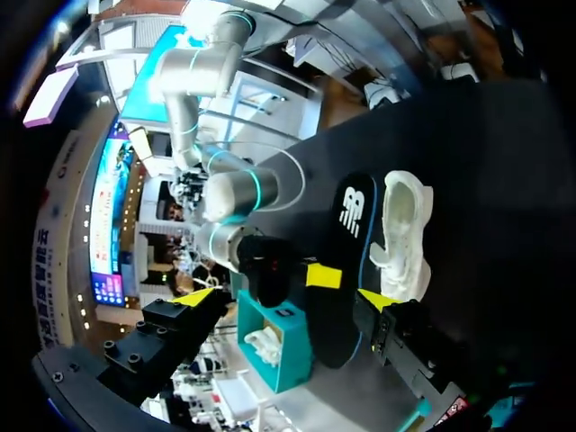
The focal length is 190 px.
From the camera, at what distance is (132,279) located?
4.685 m

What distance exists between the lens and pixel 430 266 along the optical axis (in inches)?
11.88

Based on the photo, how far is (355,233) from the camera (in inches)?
8.09

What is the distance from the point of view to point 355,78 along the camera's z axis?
0.995 meters

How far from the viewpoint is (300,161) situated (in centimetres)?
73.1

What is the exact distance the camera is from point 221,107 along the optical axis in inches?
130.90

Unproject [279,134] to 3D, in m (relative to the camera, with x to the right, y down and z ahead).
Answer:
(-0.068, -0.814, 1.682)

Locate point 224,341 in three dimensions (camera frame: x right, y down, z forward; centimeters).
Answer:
(-147.8, 288.7, 370.5)

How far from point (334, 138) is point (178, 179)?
2595 mm

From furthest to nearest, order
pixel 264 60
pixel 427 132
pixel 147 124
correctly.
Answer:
pixel 264 60, pixel 147 124, pixel 427 132

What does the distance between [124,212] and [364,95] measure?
274.64 inches

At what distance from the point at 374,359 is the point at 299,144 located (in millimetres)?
801

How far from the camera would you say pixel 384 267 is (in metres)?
0.234

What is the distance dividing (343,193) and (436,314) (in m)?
0.330

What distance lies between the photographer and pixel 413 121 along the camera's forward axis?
1.126 ft

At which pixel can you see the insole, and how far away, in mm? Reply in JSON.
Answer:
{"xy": [346, 261], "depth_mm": 207}

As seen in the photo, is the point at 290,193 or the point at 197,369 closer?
the point at 290,193
